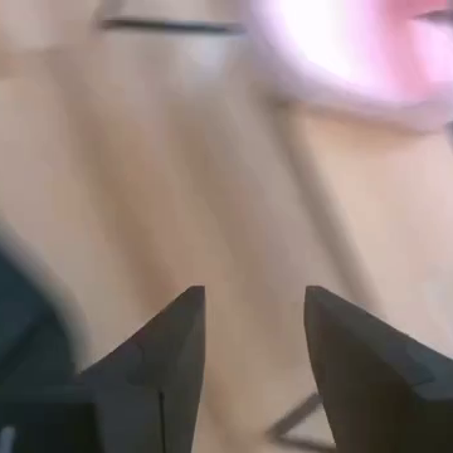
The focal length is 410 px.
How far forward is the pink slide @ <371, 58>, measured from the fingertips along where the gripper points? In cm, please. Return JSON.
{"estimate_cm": 19.7}
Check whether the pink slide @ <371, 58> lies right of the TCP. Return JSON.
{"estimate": true}
